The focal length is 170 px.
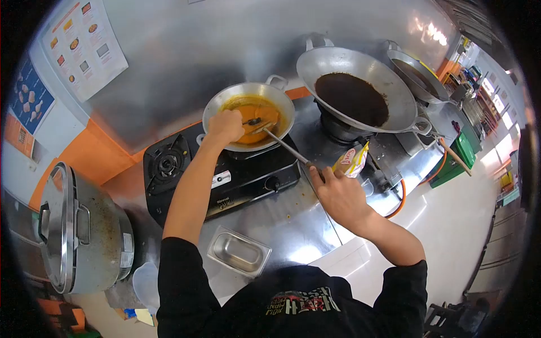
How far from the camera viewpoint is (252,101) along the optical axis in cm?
60.8

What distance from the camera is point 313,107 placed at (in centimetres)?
85.9

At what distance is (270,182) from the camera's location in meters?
0.572

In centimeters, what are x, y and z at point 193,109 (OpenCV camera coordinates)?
(-37.6, -29.3, 77.3)

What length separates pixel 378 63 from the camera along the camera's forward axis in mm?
573

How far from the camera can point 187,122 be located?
30.40 inches

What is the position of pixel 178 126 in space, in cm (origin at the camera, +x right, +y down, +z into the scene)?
(-44.0, -20.4, 74.8)

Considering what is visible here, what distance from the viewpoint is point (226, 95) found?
0.575 meters

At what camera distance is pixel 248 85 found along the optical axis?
1.969 ft

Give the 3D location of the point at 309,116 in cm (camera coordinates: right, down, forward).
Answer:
(21.7, -27.3, 87.4)

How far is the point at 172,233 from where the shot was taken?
25.6 cm

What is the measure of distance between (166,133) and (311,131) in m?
0.740

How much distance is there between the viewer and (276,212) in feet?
1.969

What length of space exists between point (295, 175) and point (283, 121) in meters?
0.184

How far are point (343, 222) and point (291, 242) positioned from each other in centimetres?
33.3
